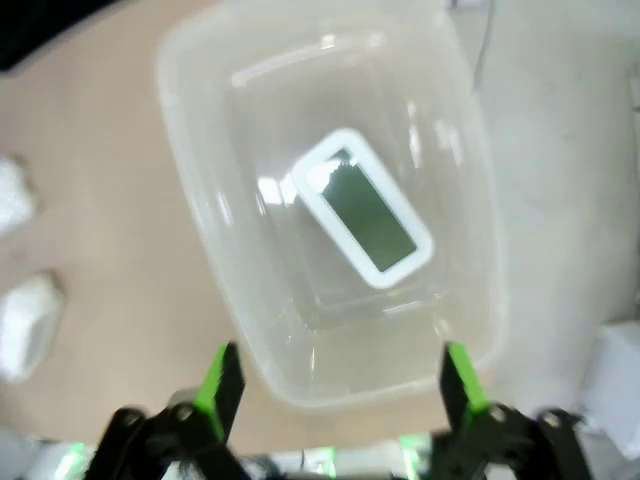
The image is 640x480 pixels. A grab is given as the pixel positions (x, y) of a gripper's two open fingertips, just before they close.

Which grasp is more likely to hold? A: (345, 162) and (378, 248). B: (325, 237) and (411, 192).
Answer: B

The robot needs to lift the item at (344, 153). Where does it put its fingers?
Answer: [[322, 233], [401, 177]]

